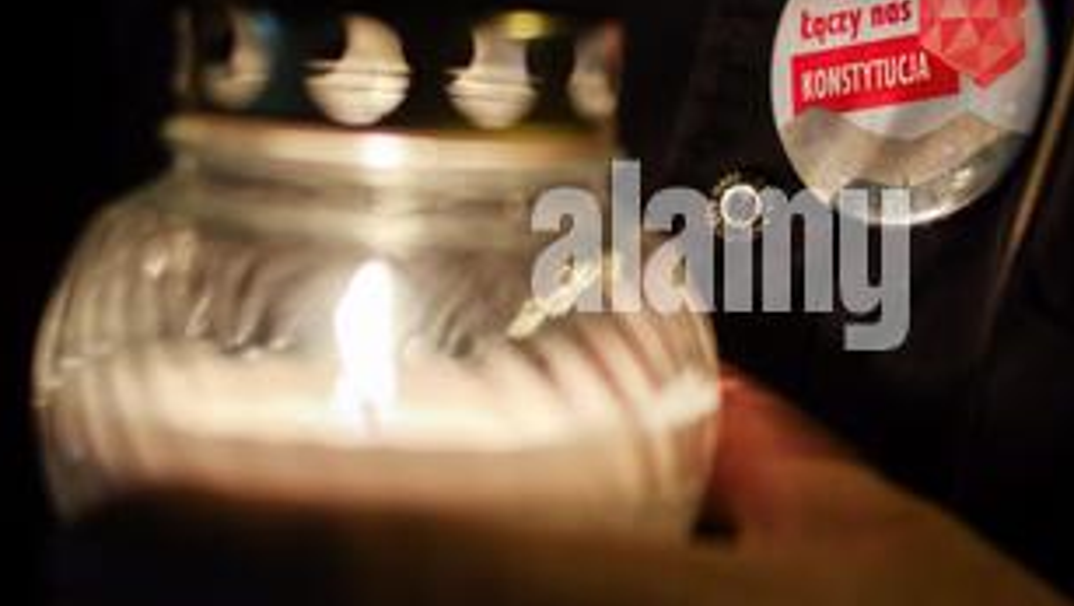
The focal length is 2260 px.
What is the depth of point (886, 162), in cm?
41.0
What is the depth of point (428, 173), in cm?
33.7
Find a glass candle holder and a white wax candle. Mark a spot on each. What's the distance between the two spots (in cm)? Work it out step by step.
Glass candle holder: at (372, 295), depth ≈ 33.6 cm
White wax candle: at (400, 429), depth ≈ 33.3 cm
Offset in the image plane ≈ 2.0 cm
Depth offset = 33.6 - 33.3 = 0.3 cm
Straight-line distance = sqrt(offset in the image plane^2 + depth offset^2) = sqrt(2.0^2 + 0.3^2) = 2.0 cm
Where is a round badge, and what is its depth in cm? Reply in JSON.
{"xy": [911, 64], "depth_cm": 40.6}
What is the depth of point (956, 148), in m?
0.411
